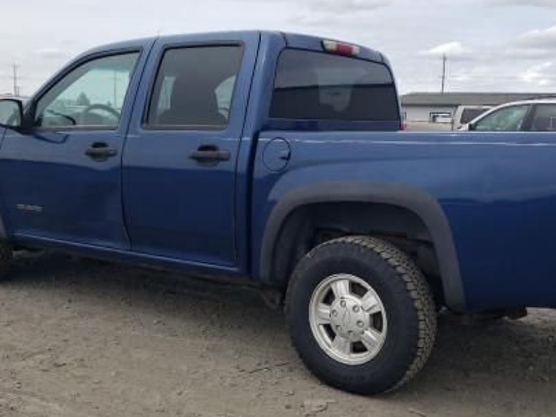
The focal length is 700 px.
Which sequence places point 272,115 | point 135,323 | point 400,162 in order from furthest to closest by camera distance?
1. point 135,323
2. point 272,115
3. point 400,162

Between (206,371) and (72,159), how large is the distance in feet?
5.76

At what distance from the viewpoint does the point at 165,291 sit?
5514 millimetres

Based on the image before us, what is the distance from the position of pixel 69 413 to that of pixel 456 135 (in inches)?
88.5

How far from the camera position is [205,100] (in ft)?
13.9

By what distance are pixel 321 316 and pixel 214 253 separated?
2.69ft

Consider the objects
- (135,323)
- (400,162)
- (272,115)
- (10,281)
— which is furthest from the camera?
(10,281)

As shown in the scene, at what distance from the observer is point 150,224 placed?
4.36 meters

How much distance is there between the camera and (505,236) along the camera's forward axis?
308 cm

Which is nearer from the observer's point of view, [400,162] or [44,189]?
[400,162]

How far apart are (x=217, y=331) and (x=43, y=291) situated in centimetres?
168

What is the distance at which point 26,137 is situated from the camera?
5.10 metres

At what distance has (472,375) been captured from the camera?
154 inches

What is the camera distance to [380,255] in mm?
3432

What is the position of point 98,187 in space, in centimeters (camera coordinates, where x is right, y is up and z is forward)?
(-116, 14, 459)

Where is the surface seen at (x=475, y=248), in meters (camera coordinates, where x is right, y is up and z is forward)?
(0.91, -0.19, 3.18)

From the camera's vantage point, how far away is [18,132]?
16.9ft

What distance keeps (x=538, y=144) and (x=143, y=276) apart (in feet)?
12.5

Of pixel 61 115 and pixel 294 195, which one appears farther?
pixel 61 115

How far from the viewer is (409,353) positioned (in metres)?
3.33

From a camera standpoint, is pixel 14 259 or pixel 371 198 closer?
pixel 371 198

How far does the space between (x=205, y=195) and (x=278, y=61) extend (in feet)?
2.92

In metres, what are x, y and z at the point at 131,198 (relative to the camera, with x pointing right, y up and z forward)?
(-0.91, 0.06, 4.41)
